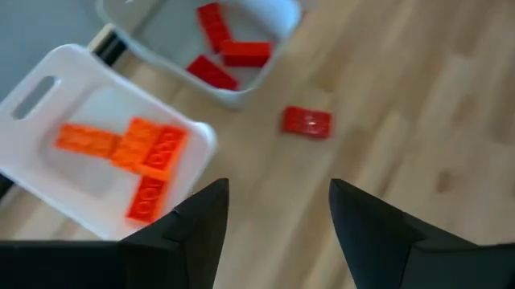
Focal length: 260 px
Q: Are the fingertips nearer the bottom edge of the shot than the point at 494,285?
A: no
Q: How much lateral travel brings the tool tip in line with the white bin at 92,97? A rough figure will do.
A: left: 0.22 metres
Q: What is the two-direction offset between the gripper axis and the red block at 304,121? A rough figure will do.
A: right: 0.05 metres, down: 0.03 metres
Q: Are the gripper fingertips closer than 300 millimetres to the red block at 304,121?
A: yes
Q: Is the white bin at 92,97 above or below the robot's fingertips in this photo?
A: above
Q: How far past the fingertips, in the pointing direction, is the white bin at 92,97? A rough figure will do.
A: roughly 0.23 metres
